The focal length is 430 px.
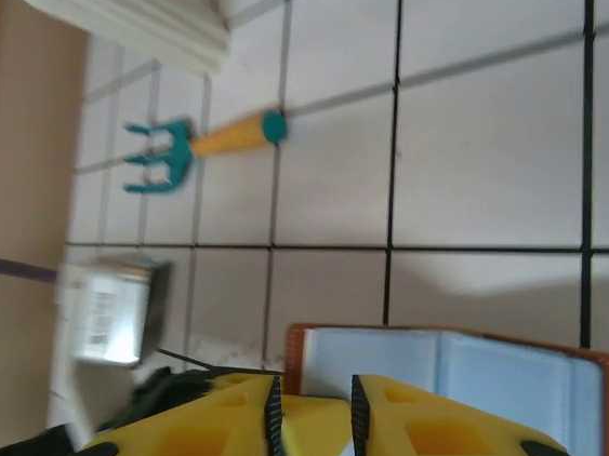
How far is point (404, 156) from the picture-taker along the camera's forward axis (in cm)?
25.3

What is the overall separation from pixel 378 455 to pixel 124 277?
0.421ft

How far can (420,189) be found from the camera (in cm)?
24.3

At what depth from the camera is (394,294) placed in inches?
9.70

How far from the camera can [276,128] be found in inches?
12.31

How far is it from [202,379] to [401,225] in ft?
0.45

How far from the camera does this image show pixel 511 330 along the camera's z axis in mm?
202

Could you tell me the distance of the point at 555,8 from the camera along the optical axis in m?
0.21

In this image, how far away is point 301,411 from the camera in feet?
0.56

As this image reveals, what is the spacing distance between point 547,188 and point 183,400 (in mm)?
195

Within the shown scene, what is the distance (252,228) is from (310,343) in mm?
162

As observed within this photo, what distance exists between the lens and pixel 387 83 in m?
0.27

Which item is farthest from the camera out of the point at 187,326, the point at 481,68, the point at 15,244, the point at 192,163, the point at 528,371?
the point at 15,244

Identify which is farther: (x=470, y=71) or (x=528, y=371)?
(x=470, y=71)

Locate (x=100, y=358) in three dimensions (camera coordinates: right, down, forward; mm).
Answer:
(-79, 50, 163)

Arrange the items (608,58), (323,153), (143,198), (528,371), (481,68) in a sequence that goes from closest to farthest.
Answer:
(528,371)
(608,58)
(481,68)
(323,153)
(143,198)

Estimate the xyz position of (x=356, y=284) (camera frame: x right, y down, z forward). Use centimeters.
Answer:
(3.2, 3.5, 26.4)

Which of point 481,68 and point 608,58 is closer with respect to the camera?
point 608,58

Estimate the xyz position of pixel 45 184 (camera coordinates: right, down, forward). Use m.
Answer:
(-0.379, -0.064, 0.626)

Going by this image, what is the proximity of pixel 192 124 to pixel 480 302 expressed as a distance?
1.017ft

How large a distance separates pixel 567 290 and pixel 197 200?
0.30 meters

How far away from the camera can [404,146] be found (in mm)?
254

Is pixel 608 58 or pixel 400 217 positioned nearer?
pixel 608 58
